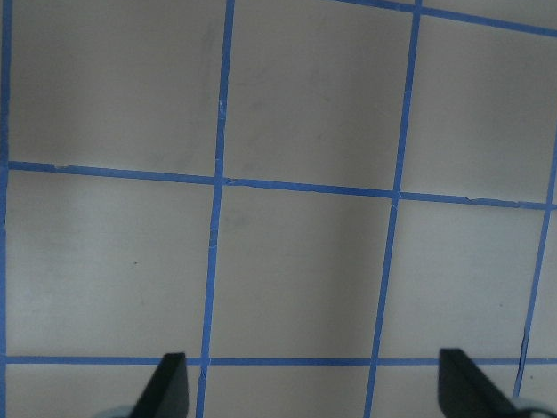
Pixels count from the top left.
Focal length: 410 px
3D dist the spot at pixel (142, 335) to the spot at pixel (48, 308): 11.7 centimeters
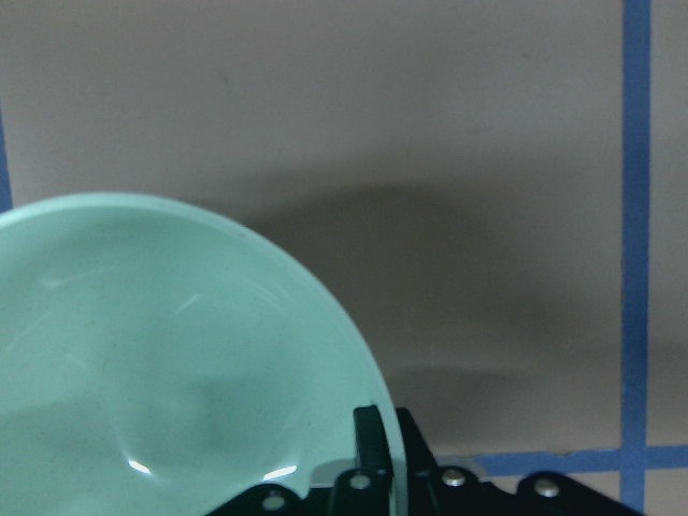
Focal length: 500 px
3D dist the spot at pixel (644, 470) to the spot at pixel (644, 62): 15.0 centimeters
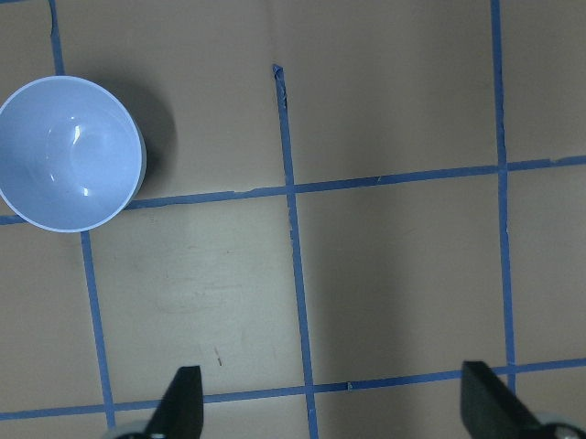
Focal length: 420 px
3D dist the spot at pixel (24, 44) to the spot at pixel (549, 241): 62.8 centimeters
